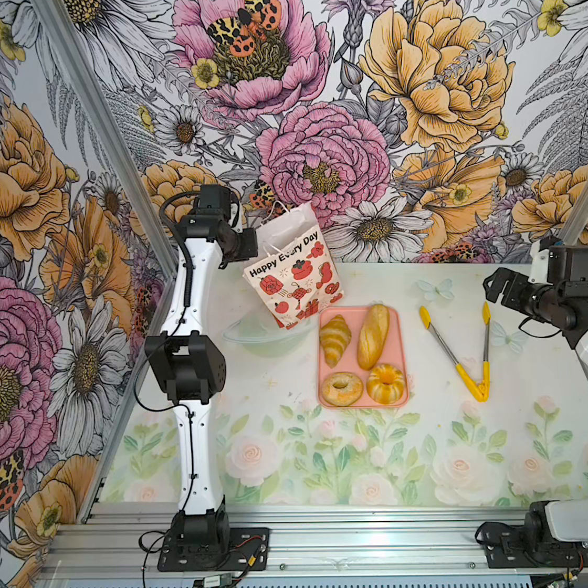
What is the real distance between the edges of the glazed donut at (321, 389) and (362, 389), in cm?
9.7
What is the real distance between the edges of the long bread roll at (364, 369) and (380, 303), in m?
0.190
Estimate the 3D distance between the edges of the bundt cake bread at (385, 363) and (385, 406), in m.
0.100
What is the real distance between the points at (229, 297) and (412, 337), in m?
0.550
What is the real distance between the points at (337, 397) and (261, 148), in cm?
62.7
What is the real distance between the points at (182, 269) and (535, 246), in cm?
63.0
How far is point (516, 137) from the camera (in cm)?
96.1
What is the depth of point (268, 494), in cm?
82.4
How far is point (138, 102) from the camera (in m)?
0.894
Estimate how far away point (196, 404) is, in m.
0.637
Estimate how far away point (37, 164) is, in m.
0.729
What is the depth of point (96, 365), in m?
0.901
